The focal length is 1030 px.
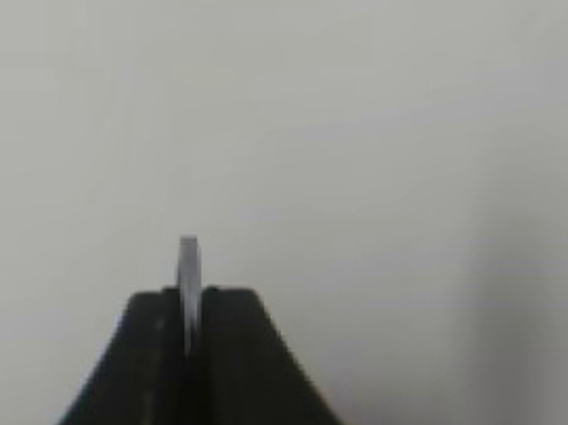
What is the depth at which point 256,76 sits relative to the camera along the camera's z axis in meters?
0.31

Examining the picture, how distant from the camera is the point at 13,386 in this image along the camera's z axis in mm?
298

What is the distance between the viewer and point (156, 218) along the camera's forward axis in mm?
302

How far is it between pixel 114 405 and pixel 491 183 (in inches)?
7.36

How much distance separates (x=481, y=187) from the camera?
264 millimetres

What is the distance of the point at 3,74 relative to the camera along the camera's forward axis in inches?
14.04

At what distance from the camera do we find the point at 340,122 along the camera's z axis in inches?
11.38

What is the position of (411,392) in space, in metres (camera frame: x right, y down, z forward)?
(0.030, 0.042, 0.250)

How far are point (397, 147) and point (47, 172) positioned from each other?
118 mm

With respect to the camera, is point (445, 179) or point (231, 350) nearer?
point (231, 350)

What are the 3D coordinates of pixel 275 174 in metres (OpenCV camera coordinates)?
(-0.002, -0.011, 0.290)

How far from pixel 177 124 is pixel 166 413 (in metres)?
0.23

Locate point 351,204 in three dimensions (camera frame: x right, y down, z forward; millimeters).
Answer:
(18, -2, 277)

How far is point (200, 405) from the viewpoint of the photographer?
10.2 cm

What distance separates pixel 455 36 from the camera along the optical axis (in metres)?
0.29

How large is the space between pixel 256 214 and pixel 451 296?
61mm

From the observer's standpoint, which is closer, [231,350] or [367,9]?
[231,350]

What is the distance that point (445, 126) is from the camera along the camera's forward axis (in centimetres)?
27.5

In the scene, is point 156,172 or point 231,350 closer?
point 231,350

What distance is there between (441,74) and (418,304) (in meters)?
0.07
